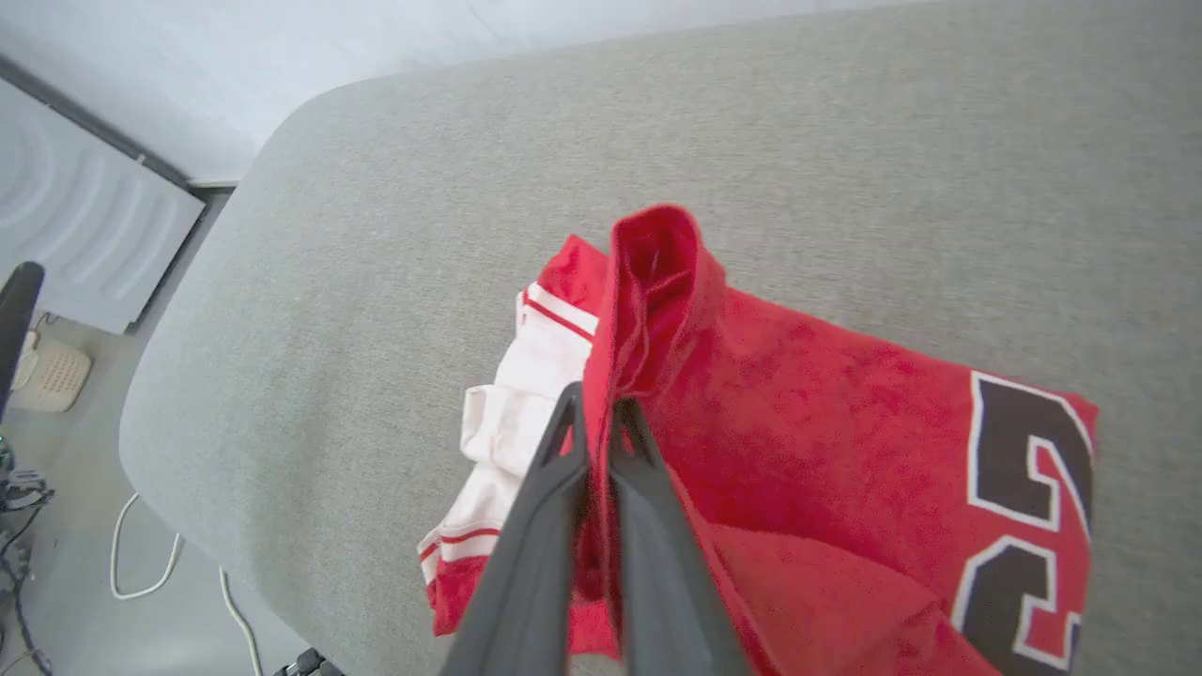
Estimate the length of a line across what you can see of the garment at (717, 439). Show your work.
Real span ≈ 25.6 cm
Edges: (466, 408), (1091, 487)
Span in the image = √((1091 − 466)² + (487 − 408)²) = 630 px
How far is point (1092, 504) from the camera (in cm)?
15.1
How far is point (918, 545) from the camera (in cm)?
15.9
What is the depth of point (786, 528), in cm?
17.7
